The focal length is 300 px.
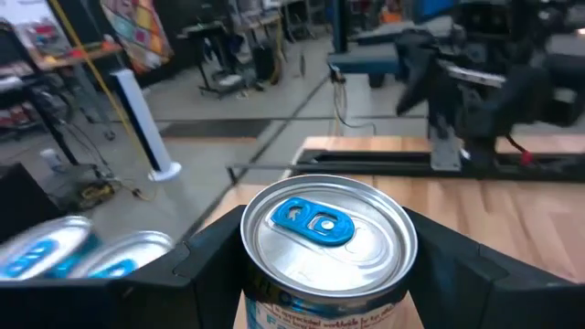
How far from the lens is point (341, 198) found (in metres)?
0.10

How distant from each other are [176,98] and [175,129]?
54.27 inches

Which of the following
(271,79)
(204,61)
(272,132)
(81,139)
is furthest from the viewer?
(204,61)

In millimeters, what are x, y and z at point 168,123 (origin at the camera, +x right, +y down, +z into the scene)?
(-1602, -552, 3738)

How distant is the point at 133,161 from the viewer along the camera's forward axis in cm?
296.8

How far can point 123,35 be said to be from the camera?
15.428 ft

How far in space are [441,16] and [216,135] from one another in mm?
2692

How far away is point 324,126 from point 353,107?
1.691ft

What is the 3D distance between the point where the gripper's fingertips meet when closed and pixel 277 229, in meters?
0.03

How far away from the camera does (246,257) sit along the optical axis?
8.3 centimetres

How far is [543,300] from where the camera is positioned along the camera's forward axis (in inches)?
1.82

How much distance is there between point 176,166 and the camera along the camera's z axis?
2672 mm

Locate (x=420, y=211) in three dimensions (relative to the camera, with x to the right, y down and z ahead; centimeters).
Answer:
(22.3, 7.8, 52.4)

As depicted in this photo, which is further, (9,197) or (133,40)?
(133,40)

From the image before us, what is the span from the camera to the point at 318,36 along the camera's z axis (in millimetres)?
5769

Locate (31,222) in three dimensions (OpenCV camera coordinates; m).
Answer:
(-1.707, 0.357, 1.897)

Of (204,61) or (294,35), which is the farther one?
(294,35)

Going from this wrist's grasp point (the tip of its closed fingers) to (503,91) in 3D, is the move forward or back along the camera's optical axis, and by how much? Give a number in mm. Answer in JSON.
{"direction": "forward", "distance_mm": 153}

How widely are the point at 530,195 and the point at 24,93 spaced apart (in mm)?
3234

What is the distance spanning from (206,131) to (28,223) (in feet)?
5.86

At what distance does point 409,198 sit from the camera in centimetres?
55.7

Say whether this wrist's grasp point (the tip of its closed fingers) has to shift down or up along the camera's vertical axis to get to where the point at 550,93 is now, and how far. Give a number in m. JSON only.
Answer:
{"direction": "up", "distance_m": 0.082}

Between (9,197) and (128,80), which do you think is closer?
(9,197)

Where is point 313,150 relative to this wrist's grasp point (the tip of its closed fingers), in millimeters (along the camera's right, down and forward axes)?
(37, -61, 630)

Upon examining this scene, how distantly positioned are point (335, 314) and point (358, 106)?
3258 millimetres

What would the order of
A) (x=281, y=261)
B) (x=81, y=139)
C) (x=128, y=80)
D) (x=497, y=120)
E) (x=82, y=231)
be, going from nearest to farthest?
(x=281, y=261) → (x=82, y=231) → (x=497, y=120) → (x=128, y=80) → (x=81, y=139)

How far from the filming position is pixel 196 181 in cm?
243.1
